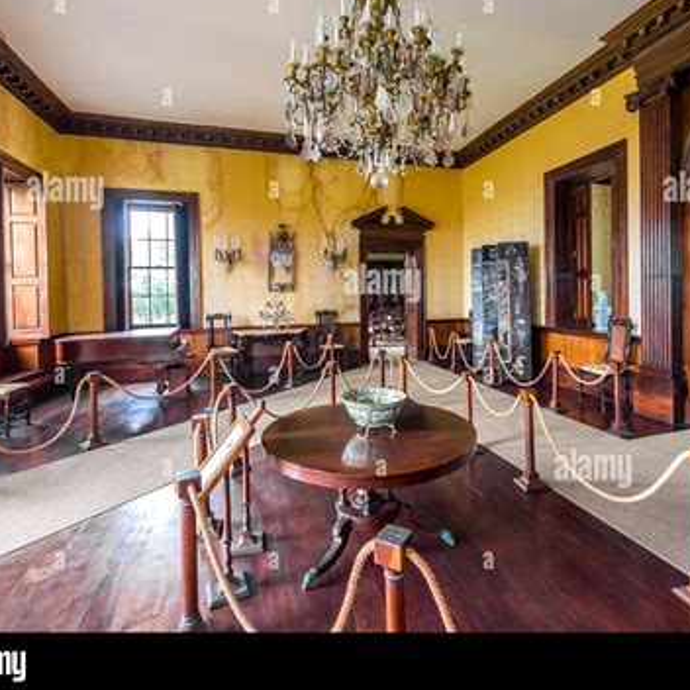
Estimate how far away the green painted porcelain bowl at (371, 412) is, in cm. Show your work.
Edge pixels: (342, 400), (407, 400)
Real size ≈ 37.6 cm
Size in the image = 407 - 342 = 65 px
Focal length ≈ 450 px
Distance from the camera = focal length · real size / size in the image = 450 · 37.6 / 65 = 260.3 cm
